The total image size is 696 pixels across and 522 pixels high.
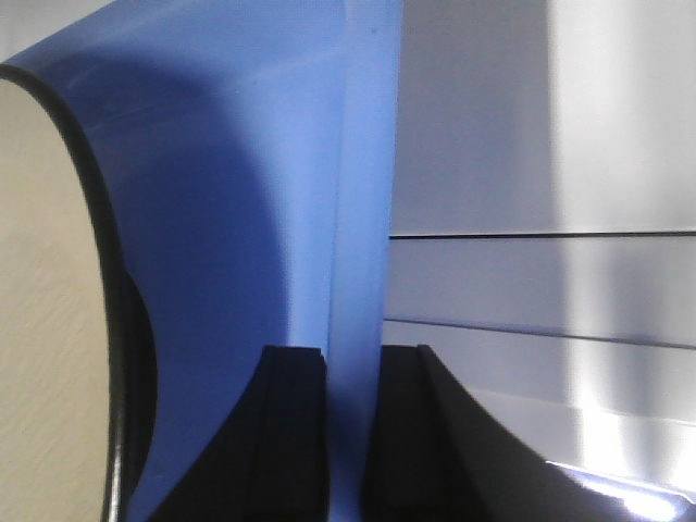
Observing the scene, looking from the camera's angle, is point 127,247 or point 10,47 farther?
point 10,47

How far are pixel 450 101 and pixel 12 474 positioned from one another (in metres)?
0.214

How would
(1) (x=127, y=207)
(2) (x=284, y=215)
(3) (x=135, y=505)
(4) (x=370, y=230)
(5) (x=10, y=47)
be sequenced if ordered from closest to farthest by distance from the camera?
(4) (x=370, y=230) < (3) (x=135, y=505) < (2) (x=284, y=215) < (1) (x=127, y=207) < (5) (x=10, y=47)

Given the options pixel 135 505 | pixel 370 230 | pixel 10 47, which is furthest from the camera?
pixel 10 47

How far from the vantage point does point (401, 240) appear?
23.7cm

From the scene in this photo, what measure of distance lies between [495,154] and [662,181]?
0.060 metres

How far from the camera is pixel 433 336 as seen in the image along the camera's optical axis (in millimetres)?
227

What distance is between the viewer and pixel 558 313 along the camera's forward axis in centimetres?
19.8

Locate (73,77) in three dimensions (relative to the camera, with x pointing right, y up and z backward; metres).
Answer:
(-0.108, 0.065, -0.213)

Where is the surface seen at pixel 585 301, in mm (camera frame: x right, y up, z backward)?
(86, -21, -195)

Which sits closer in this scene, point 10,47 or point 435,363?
point 435,363

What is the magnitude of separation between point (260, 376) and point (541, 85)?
175 millimetres

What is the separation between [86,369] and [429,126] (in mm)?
163

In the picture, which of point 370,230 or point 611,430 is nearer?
point 370,230

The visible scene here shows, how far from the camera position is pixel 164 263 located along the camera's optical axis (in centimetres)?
20.6

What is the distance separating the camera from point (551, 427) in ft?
0.669

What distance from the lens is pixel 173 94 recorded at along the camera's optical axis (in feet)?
0.669

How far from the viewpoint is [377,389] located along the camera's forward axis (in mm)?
87

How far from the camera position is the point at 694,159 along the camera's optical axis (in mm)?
187

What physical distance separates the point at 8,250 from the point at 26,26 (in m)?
0.371

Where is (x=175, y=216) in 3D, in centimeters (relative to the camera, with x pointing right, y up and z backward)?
(-6.6, 1.0, -20.6)

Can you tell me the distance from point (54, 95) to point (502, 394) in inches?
7.15

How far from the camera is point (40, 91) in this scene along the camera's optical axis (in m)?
0.129
